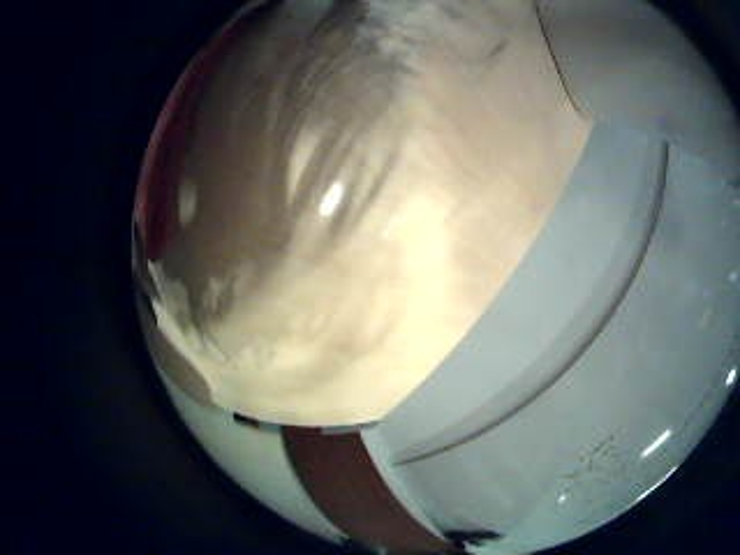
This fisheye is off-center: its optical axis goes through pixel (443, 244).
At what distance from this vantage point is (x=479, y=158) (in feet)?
0.307

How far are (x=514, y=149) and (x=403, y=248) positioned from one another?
0.097m

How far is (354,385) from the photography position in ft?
0.438

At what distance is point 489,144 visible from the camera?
9.2 cm

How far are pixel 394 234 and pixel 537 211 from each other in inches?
5.31

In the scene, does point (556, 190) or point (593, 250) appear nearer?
point (556, 190)

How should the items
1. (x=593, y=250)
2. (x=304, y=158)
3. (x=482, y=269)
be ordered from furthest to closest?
(x=593, y=250) → (x=482, y=269) → (x=304, y=158)

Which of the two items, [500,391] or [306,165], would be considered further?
[500,391]

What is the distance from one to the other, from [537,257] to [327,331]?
62.4 centimetres

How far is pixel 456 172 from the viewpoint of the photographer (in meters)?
0.090

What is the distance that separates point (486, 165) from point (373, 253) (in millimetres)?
83

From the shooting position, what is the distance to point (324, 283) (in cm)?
7.9

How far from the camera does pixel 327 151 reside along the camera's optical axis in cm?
5.5

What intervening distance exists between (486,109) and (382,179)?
69 millimetres

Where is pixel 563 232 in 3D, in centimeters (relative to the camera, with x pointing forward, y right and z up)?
(52.5, 41.0, 4.1)

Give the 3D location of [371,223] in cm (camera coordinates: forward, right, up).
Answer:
(7.9, -3.5, 1.0)

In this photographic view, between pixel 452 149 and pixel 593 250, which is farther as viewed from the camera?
pixel 593 250

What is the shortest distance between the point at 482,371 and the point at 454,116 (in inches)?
29.43

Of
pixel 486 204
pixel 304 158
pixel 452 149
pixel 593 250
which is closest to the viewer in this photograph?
pixel 304 158

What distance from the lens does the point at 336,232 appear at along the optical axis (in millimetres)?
72

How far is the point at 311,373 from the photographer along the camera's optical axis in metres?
0.098

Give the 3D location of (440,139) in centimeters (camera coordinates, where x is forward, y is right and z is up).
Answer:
(7.7, -0.2, 5.1)

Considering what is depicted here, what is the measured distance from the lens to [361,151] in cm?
6.2
